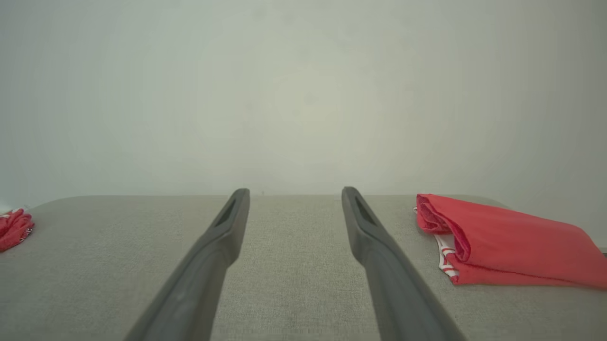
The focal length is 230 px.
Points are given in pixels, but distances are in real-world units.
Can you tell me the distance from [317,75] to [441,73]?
0.29 m

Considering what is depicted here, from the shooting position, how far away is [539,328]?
198 millimetres

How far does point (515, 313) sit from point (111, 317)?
0.40 meters

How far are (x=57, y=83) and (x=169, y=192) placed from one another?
0.46 m

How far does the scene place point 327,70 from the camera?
0.56 metres

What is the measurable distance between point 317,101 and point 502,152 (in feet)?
1.62

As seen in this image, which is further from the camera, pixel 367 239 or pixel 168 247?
pixel 168 247

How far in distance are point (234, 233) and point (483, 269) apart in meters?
0.29

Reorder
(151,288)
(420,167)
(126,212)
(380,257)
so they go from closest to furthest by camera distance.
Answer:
(380,257) → (151,288) → (126,212) → (420,167)

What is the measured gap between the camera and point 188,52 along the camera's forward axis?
0.58 m

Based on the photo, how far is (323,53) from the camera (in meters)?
0.55

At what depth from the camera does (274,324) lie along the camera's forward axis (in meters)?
0.21

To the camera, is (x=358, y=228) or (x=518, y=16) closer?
(x=358, y=228)

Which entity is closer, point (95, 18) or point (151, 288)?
point (151, 288)

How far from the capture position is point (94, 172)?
29.34 inches

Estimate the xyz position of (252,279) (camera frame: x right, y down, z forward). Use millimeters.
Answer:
(-55, 123, 261)

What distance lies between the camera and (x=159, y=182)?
28.64 inches

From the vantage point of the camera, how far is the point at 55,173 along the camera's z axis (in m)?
0.77

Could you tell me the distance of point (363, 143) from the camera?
24.24 inches

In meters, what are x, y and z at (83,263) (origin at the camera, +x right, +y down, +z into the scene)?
(-0.285, 0.122, 0.291)

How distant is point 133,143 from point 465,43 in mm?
922

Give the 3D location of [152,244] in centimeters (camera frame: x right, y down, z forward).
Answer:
(-20.9, 10.4, 32.2)

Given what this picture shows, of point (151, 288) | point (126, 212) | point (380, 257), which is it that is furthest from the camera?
point (126, 212)
